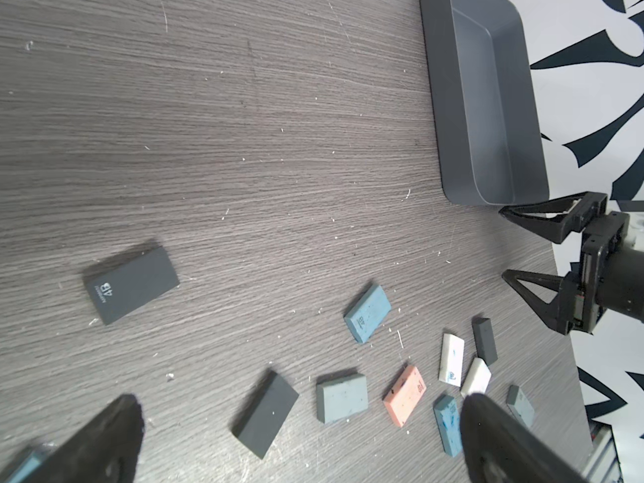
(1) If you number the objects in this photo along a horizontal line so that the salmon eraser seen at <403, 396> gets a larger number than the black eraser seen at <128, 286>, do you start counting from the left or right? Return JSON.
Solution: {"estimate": "left"}
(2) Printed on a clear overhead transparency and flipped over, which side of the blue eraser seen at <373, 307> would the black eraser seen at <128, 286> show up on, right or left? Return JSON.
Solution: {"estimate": "right"}
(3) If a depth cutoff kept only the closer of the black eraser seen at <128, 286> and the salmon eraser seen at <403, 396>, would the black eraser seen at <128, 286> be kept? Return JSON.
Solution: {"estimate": "yes"}
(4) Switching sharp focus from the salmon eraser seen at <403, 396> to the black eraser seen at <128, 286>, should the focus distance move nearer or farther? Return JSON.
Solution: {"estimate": "nearer"}
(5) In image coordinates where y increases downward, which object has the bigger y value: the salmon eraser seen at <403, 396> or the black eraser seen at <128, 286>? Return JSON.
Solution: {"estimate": "the salmon eraser"}
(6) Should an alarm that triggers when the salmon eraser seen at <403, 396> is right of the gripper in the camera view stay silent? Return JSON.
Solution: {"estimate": "no"}
